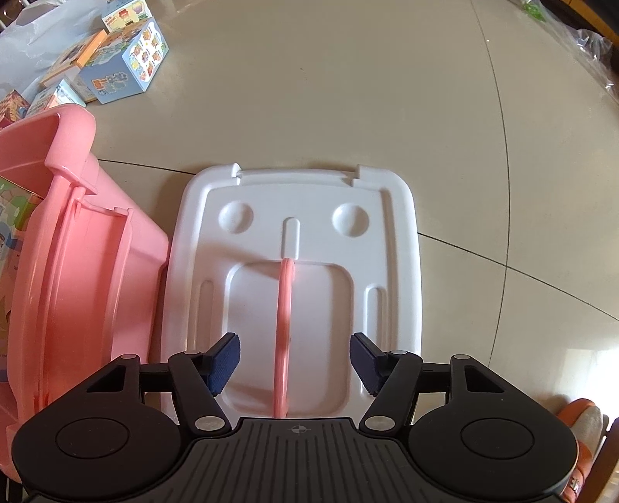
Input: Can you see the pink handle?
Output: Yes.
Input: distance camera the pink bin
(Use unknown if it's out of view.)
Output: 9.6 cm.
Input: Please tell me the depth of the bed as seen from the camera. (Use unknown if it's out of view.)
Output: unknown
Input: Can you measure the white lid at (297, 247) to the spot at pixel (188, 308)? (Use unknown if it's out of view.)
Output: 9.3 cm.
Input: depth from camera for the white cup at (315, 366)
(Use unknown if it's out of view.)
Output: unknown
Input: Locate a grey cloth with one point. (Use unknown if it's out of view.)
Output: unknown
